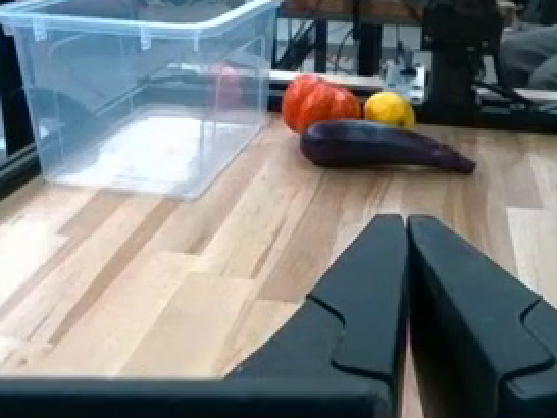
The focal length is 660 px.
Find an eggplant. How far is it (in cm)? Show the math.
Position in the image: (339, 141)
Edge pixels: (300, 141), (451, 148)
Size in pixels = √((451 - 300)² + (148 - 141)²) = 151 px
Actual size ≈ 14.2 cm
Distance from the camera = focal length · actual size / size in pixels = 660 · 14.2 / 151 = 62.1 cm
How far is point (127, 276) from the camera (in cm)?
44.0
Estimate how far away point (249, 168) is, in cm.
61.9
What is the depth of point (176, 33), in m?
0.48
